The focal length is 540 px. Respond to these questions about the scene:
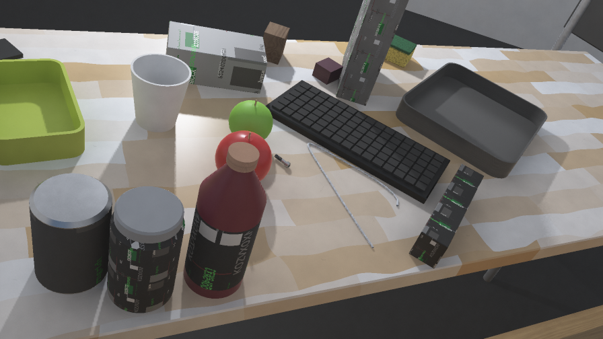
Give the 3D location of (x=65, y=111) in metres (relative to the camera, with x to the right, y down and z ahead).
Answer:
(-0.335, -0.082, 0.770)

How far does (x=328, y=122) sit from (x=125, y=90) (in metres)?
0.328

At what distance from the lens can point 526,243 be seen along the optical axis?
82.5 centimetres

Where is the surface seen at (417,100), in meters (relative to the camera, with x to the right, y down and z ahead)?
(0.228, -0.135, 1.064)

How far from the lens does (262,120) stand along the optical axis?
0.793 metres

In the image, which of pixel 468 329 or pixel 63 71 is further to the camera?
pixel 468 329

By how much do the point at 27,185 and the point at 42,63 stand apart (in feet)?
0.719

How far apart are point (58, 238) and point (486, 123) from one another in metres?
0.831

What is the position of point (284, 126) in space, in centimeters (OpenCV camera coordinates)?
(-2.8, -7.0, 88.7)

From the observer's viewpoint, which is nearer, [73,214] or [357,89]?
[73,214]

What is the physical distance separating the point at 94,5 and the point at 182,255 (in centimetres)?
219.7

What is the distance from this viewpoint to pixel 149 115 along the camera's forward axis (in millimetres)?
768

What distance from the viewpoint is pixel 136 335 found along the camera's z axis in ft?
1.854

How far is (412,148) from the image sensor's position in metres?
0.907

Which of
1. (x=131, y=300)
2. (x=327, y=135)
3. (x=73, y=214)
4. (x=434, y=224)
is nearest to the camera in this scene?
(x=73, y=214)

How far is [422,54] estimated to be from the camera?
1238 mm

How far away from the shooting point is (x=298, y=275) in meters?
0.662

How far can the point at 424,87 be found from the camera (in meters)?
1.091

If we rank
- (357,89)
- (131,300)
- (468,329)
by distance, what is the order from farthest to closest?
1. (468,329)
2. (357,89)
3. (131,300)

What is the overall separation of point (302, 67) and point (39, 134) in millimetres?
524

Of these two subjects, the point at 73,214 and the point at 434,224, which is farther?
the point at 434,224

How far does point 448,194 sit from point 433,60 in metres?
0.528

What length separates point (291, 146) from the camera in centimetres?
85.3
